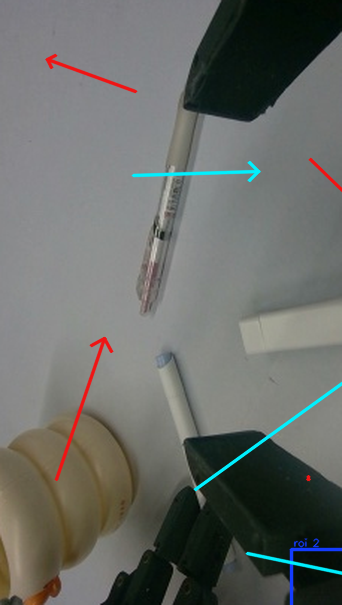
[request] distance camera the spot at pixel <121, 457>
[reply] The depth is 9.9 inches.
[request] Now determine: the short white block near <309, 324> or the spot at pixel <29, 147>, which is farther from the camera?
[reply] That's the spot at pixel <29, 147>.
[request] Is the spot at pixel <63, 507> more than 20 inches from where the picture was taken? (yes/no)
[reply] No
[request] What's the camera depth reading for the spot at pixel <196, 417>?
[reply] 8.4 inches or so.
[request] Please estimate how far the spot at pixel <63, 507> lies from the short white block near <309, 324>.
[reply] ~7.6 inches
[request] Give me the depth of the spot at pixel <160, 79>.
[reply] Roughly 7.7 inches.
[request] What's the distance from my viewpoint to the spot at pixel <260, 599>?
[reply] 7.9 inches or so.
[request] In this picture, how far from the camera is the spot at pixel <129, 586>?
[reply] 7.5 inches from the camera.
